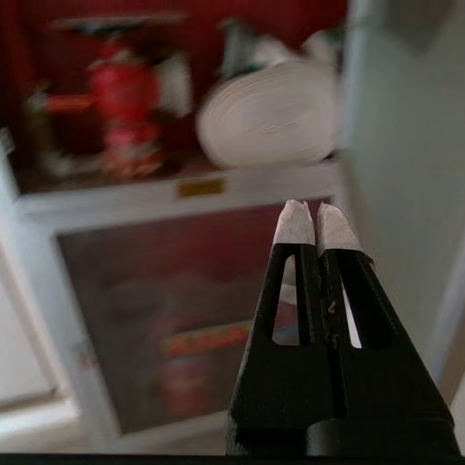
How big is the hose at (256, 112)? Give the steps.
True size ≈ 26.3 cm
Opposite edges: (197, 117), (337, 106)
Size in the image = √((337 - 197)² + (117 - 106)²) = 140 px
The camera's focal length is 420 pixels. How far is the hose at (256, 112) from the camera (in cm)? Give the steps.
Depth = focal length · true size / size in the image = 420 · 26.3 / 140 = 78.9 cm
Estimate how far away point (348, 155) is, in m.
0.83
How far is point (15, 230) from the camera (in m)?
0.74
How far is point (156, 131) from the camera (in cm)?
78.6
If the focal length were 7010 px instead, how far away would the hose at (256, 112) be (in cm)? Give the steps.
Depth = focal length · true size / size in the image = 7010 · 26.3 / 140 = 1316.9 cm
